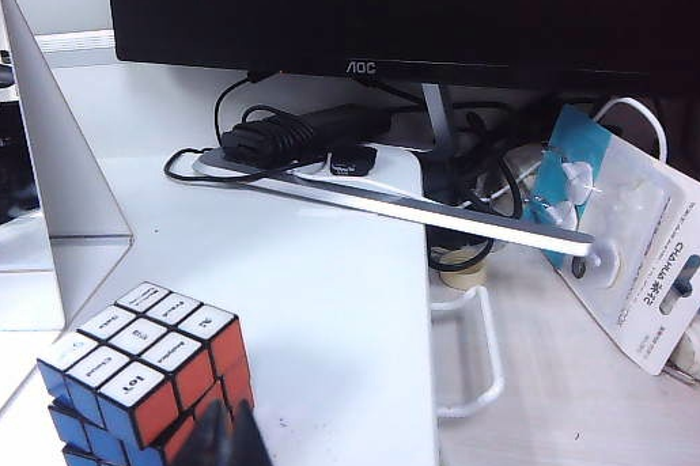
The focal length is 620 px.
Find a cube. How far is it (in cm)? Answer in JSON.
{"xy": [136, 402], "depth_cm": 21.0}
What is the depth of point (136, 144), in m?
0.691
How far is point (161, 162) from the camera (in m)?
0.579
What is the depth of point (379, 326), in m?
0.321
